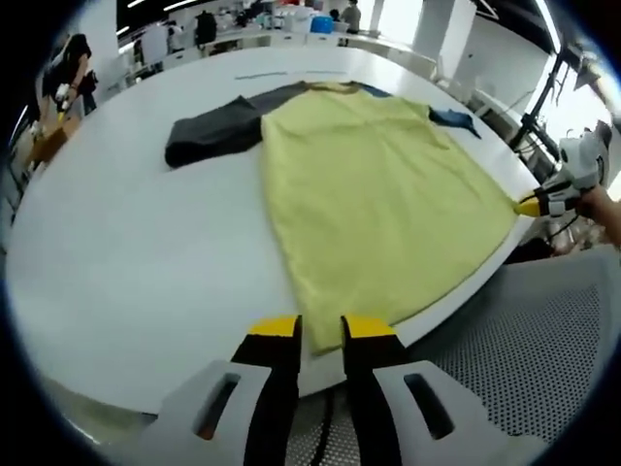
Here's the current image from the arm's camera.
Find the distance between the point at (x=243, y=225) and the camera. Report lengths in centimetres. Maybe 18 centimetres.
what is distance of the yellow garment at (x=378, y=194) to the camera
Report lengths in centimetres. Roughly 20 centimetres.
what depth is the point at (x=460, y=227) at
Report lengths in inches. 8 inches.
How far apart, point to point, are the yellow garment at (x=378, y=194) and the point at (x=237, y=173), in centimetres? Straight line: 15 centimetres.
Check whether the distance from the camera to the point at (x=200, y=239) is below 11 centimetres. no
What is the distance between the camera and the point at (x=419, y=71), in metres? That's 2.23 metres.
